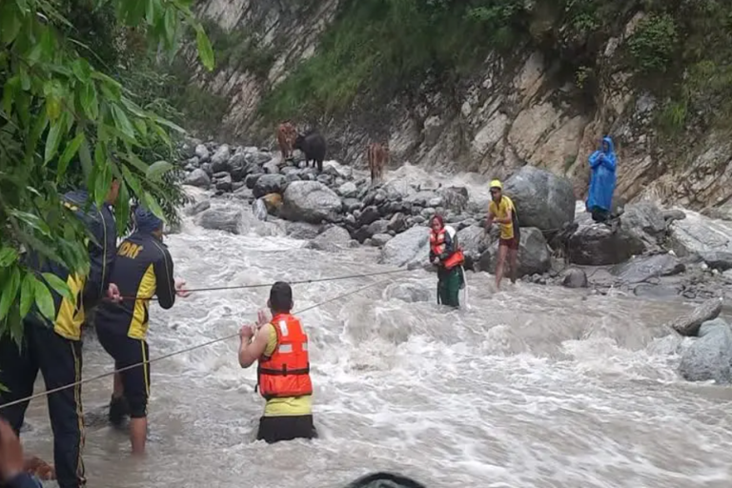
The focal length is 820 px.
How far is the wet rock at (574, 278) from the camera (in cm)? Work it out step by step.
Edge pixels: (561, 281), (588, 281)
Actual span ≈ 37.5 cm
Span in pixels = 588 - 561 = 27 px
Distance = focal length × actual span / span in pixels = 820 × 37.5 / 27 = 1138.9 cm
